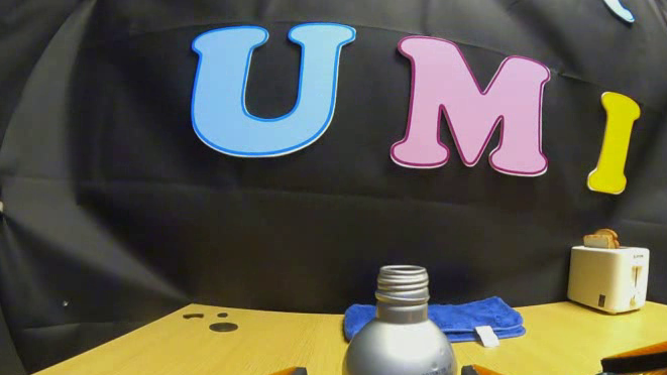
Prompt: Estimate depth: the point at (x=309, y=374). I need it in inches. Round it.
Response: 13 in

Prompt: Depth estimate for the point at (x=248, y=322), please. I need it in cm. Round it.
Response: 53 cm

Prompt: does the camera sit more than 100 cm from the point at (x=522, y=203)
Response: nope

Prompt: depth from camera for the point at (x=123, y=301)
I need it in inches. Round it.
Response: 23 in

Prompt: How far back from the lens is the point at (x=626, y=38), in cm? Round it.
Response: 57 cm

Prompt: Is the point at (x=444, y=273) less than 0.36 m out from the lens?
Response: nope

